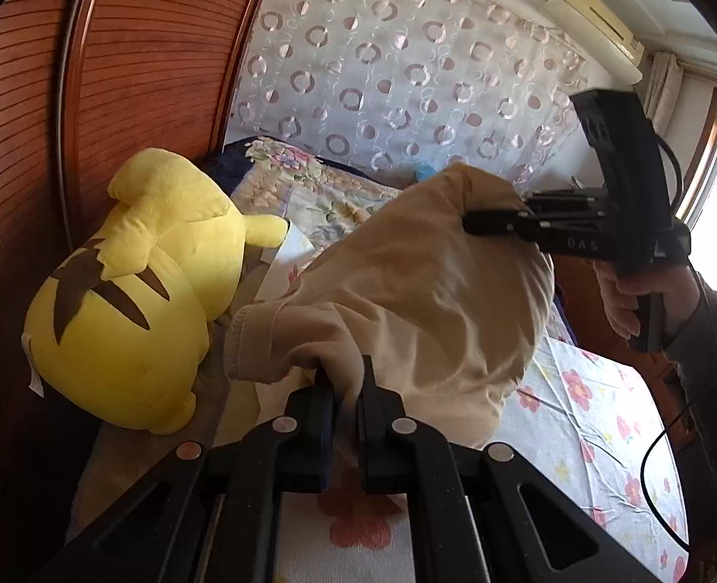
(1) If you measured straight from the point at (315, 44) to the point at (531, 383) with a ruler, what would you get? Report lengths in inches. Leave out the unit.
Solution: 75.2
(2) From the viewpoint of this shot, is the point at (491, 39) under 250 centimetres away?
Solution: yes
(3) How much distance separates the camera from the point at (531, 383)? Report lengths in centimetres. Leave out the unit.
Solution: 27.4
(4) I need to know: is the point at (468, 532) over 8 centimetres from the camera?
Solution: no
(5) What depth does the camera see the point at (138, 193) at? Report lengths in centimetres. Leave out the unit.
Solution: 26.1
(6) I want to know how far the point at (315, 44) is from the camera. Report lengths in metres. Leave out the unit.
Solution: 1.371
